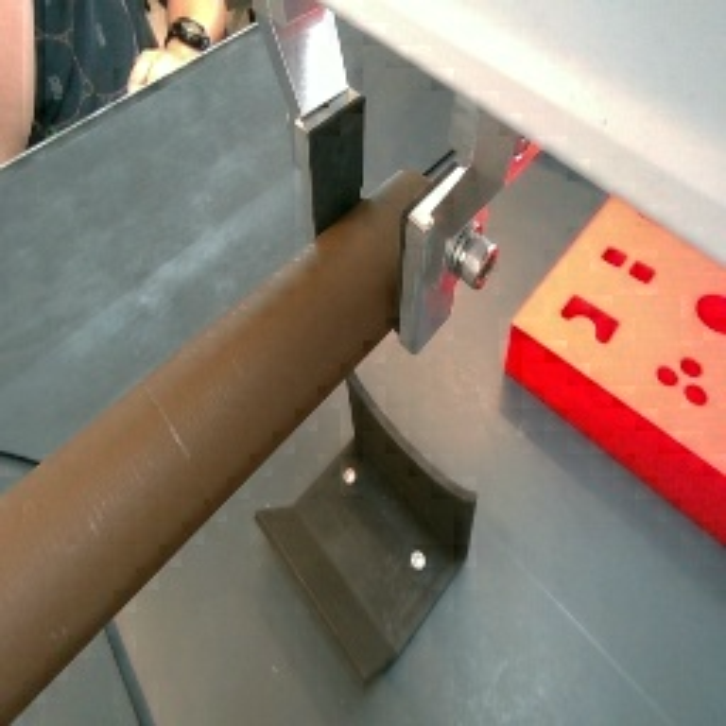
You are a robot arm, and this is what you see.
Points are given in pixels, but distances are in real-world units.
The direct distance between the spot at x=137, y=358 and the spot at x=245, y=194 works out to 6.8 inches.
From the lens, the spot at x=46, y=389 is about 16.0 inches away.
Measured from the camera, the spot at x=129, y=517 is 3.8 inches away.
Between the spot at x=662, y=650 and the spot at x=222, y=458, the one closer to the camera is the spot at x=222, y=458.
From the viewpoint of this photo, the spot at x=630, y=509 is 13.3 inches away.
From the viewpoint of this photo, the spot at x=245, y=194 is 19.1 inches away.
